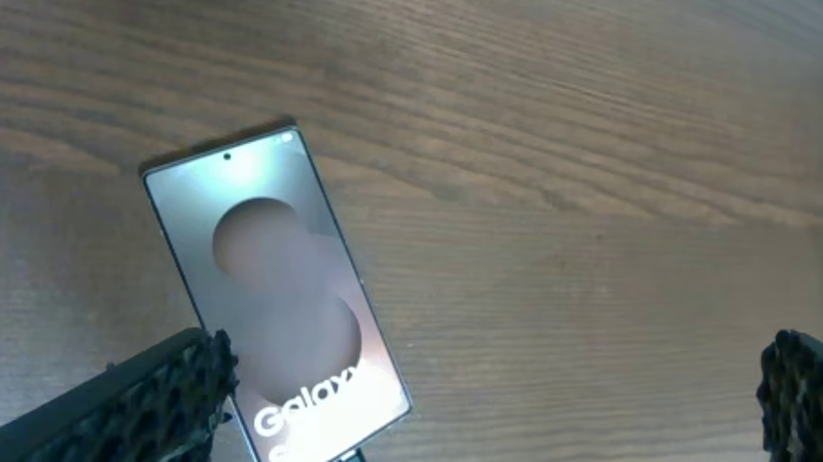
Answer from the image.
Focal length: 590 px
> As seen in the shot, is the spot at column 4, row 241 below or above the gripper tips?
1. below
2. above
2.
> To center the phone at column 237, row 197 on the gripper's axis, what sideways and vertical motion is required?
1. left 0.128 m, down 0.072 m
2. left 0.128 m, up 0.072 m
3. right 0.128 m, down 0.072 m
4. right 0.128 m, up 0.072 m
1.
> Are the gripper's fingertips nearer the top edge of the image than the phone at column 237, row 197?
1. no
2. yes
1.
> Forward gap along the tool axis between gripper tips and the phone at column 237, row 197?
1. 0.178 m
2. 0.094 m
1.
